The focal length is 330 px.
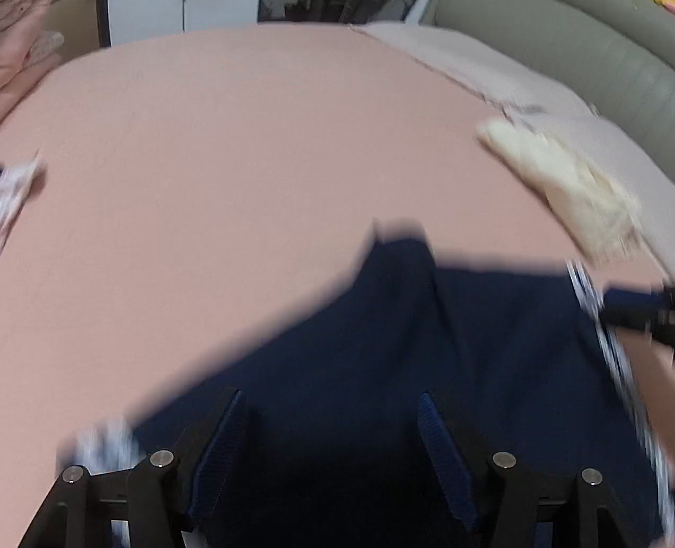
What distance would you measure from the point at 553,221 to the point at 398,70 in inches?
18.42

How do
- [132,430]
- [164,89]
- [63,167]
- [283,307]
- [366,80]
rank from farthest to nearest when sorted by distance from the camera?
1. [366,80]
2. [164,89]
3. [63,167]
4. [283,307]
5. [132,430]

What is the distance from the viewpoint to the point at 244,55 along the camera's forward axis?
1.740 ft

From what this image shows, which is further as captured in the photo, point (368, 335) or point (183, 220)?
point (183, 220)

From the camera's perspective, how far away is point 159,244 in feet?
0.700

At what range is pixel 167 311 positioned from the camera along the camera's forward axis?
18.2cm

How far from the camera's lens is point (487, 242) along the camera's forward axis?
273mm

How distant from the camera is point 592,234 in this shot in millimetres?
298

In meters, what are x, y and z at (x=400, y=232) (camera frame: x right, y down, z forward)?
(0.050, -0.033, 0.254)

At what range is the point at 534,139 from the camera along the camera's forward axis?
395mm

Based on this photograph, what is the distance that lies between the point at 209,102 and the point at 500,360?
43.3 cm

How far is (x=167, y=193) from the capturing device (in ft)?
0.810

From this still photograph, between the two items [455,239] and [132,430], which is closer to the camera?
[132,430]

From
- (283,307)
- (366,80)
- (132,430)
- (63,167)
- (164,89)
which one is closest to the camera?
(132,430)

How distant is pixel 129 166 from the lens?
26.6cm

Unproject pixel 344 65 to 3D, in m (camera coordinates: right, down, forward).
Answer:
(0.016, -0.406, 0.543)

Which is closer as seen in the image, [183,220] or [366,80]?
[183,220]

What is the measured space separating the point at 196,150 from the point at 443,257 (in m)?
0.253

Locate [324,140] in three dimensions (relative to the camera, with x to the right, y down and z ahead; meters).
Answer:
(-0.013, -0.144, 0.331)

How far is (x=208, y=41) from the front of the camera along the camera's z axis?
62.2 centimetres

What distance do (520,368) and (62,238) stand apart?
1.160ft

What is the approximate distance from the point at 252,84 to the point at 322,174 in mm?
260

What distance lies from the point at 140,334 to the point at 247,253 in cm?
9.1
